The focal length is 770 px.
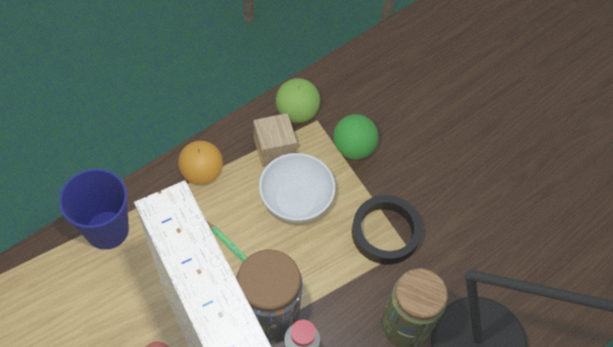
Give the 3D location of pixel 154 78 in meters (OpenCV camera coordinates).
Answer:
(-0.405, -0.254, 2.074)

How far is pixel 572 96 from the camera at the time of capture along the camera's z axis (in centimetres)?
124.6

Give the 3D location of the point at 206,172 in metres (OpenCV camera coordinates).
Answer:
(-0.142, -0.001, 1.094)

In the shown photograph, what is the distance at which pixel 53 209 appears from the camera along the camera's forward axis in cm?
187.3

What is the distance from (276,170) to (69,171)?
968 mm

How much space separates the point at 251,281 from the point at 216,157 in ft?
0.81

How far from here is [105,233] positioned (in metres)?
1.02

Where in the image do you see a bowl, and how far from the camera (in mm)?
[296, 187], 1136 mm

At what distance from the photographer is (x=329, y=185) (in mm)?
1111

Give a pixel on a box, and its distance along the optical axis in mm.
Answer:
(206,297), 755 mm

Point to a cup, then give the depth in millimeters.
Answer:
[97, 207], 1087 millimeters

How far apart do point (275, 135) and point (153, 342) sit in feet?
1.11

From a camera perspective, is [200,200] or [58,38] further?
[58,38]

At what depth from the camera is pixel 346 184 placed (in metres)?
1.15

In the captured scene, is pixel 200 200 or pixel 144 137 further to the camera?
pixel 144 137

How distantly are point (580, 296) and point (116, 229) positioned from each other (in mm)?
587

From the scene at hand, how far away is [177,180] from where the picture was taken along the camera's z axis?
44.81 inches

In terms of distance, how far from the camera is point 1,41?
6.923 ft

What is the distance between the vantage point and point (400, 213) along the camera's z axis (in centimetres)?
112.3

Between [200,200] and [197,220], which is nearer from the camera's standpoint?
[197,220]
